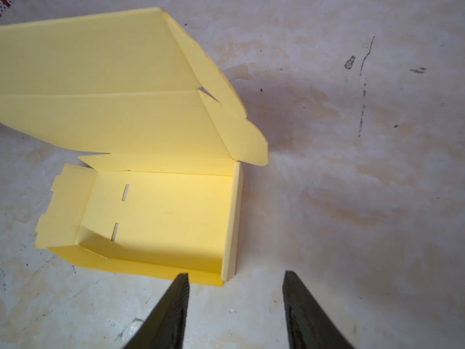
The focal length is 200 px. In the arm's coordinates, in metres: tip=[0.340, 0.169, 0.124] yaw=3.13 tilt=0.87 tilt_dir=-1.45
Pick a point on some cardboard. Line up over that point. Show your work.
Cardboard: at (98, 83)
Spot straight below the gripper: (248, 273)
Offset right in the picture ~ -0.072 m
Offset up in the picture ~ 0.098 m
Picture right, in the arm's axes = (cos(yaw), sin(yaw)) = (cos(3.13), sin(3.13)) = (-1.000, 0.012)
Picture up, in the arm's axes = (-sin(yaw), cos(yaw)) = (-0.012, -1.000)
Move = offset right * picture right + offset up * picture up = -0.072 * (-1.000, 0.012) + 0.098 * (-0.012, -1.000) = (0.071, -0.099) m
Target = tip + move = (0.340, 0.169) + (0.071, -0.099) = (0.411, 0.070) m
Distance to move = sqrt(0.071**2 + (-0.099)**2) = 0.122 m
Lined up before the move (within 0.02 m)? 0.122 >= 0.02, so no
